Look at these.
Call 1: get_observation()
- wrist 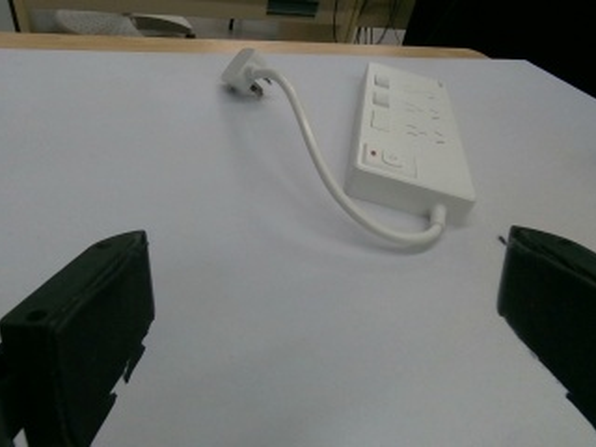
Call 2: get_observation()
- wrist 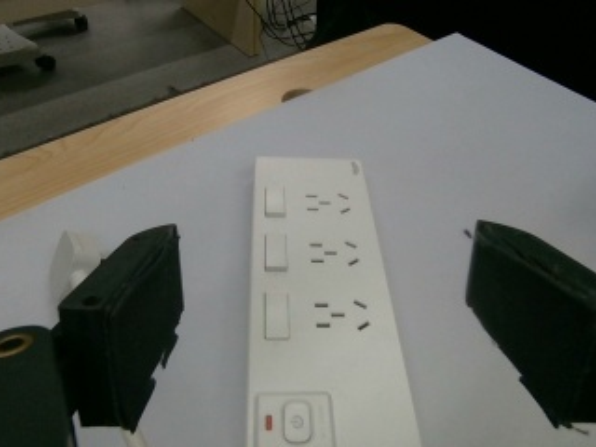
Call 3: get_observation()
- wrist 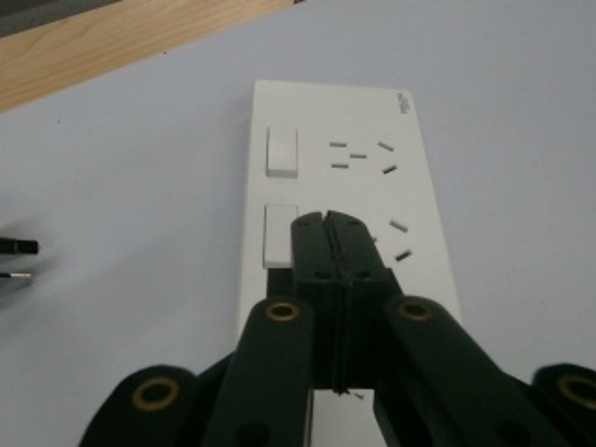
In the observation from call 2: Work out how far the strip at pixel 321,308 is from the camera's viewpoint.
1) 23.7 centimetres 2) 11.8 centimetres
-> 1
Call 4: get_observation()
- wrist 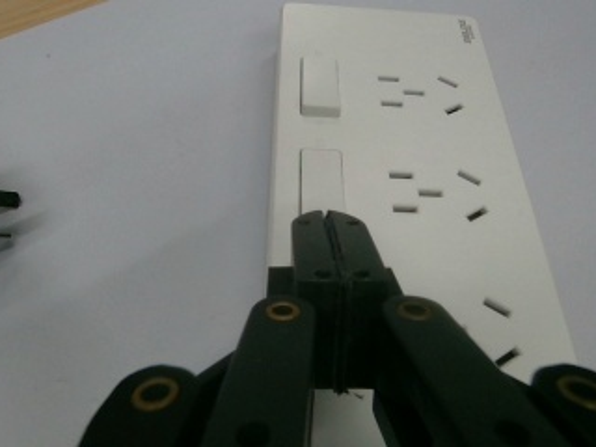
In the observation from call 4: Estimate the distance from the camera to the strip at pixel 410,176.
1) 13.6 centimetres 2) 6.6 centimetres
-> 1
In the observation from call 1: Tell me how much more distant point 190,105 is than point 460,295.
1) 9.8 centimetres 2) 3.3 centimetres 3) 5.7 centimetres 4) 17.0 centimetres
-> 1
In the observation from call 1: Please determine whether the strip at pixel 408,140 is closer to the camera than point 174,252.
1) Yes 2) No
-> 2
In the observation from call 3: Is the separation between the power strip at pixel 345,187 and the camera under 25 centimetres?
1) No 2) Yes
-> 2
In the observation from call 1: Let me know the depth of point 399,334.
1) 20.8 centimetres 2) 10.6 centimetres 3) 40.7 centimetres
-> 1
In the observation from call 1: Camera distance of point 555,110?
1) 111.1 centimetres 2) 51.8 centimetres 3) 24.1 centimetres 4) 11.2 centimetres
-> 2
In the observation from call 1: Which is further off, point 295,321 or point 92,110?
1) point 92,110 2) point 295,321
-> 1
